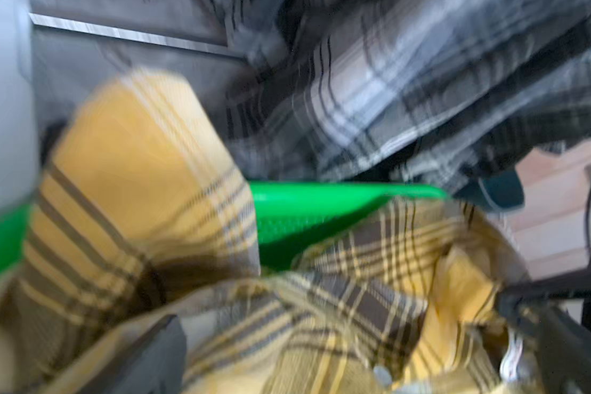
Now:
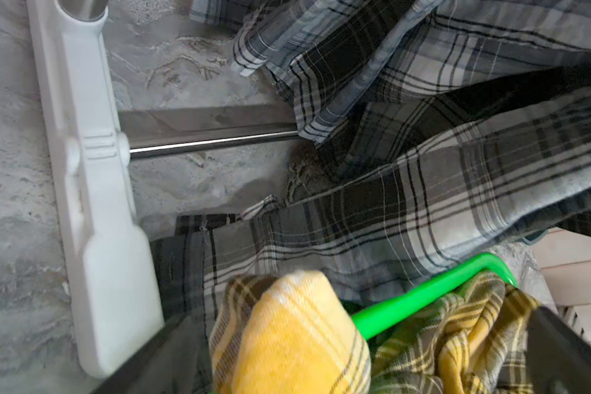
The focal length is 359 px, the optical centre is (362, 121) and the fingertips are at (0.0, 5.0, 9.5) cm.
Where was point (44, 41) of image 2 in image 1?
out of view
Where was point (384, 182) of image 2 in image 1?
[300, 71]
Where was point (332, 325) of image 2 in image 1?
[194, 135]
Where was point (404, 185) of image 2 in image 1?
[316, 65]
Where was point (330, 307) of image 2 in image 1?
[193, 117]
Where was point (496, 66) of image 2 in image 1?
out of view
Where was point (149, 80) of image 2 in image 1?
out of view
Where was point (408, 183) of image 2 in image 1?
[319, 62]
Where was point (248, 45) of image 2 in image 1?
out of view
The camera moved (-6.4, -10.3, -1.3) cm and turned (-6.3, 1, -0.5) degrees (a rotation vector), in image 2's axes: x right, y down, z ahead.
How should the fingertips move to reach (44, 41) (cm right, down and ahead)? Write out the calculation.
In image 1: out of view, so can't triangulate
Depth by eye ≈ 21.6 cm
Right of the camera ≈ -19.2 cm
Down from the camera ≈ -4.5 cm
From the fingertips = (right, down, depth) - fingertips = (-19.2, -4.5, 21.6) - (0.0, 5.0, 9.5) = (-19.2, -9.5, 12.1) cm
Is that point where the fingertips would close? no
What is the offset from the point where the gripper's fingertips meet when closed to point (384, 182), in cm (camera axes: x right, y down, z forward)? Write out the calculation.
In image 1: (300, 71)
Lens distortion: small
Without the rotation = (300, 71) rotated by (6.3, -1, 0.5) degrees = (293, 29)
Parallax in y = 29 - 182 = -153 px
Pixels from centre = 29 - 121 = -92 px
Depth = (focal length · move down - pixels from centre · move ahead) / parallax = (359 · (-10.3) - (-92) · (-1.3)) / (-153) = (-3697.7 - 119.6) / (-153) = -3817.3 / (-153) = 24.9 cm
Right of the camera ≈ 1.6 cm
Down from the camera ≈ 3.9 cm
From the fingertips = (right, down, depth) - fingertips = (1.6, 3.9, 24.9) - (0.0, 5.0, 9.5) = (1.6, -1.1, 15.4) cm
Is that point where the fingertips would close? no
